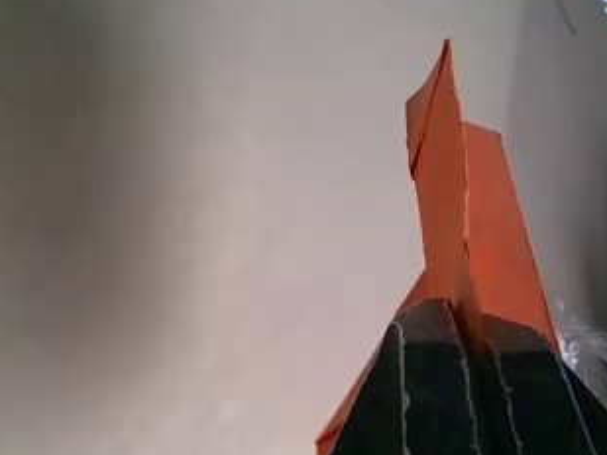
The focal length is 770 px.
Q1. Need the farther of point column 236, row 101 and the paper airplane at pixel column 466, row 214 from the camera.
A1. point column 236, row 101

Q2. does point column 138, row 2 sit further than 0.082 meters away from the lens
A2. yes

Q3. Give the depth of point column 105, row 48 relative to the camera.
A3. 18.4 centimeters

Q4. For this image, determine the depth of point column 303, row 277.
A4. 22.0 centimeters

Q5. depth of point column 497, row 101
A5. 38.2 centimeters

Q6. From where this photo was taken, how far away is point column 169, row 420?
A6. 17.3 centimeters

